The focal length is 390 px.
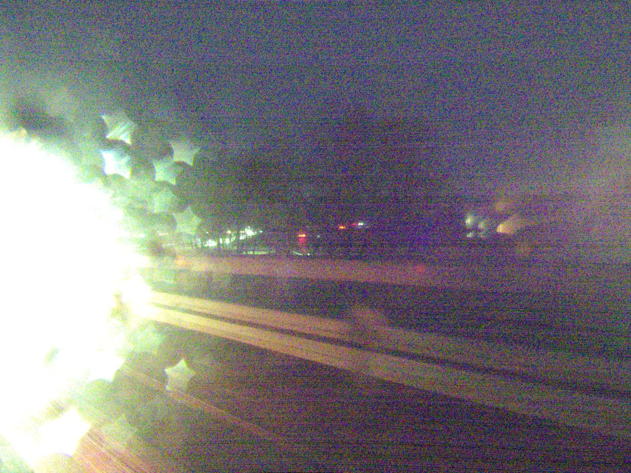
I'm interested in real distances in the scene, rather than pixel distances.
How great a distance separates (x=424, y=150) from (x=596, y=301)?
25.9m

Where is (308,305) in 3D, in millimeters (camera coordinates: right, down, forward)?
(-535, 4852, 28512)

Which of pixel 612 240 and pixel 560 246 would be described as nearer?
pixel 560 246

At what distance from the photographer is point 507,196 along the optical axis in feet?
120

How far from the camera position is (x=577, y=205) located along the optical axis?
41277 mm

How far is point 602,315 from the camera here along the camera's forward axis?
7.33 feet

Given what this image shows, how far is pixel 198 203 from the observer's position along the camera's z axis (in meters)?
31.3

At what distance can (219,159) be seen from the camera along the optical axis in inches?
2183

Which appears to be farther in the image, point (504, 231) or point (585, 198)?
point (585, 198)

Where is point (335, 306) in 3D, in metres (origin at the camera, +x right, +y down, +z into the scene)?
(1.37, 4.99, 28.71)

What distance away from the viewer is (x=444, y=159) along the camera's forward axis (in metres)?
24.8

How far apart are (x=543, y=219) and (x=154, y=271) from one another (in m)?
37.9

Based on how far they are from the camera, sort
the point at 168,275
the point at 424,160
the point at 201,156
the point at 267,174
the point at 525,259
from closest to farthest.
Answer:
the point at 168,275
the point at 424,160
the point at 267,174
the point at 525,259
the point at 201,156

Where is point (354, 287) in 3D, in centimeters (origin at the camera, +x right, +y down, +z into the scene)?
(31, 40, 317)

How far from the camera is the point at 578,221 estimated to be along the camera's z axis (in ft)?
142

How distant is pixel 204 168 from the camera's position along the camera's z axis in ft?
179

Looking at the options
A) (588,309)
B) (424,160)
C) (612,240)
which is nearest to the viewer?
(588,309)

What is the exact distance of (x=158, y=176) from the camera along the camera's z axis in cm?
3259

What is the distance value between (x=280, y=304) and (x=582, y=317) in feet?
87.7

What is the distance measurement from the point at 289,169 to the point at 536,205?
2295cm

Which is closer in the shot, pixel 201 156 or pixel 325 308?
pixel 325 308

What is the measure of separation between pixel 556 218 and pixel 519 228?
115 inches

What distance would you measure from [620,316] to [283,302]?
27.1 meters
